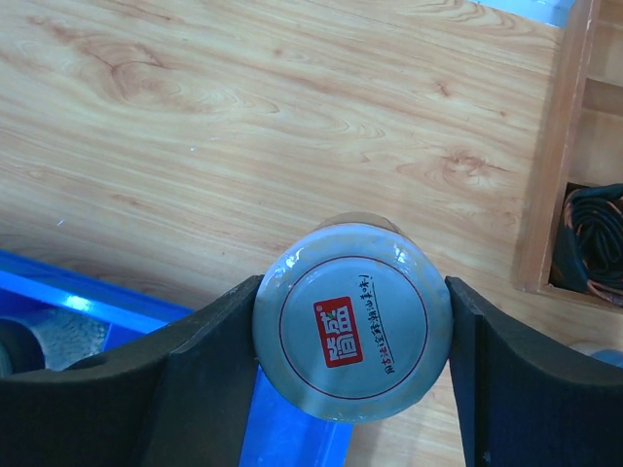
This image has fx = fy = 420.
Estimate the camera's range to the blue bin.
334 mm
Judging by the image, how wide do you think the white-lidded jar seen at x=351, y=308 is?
60 mm
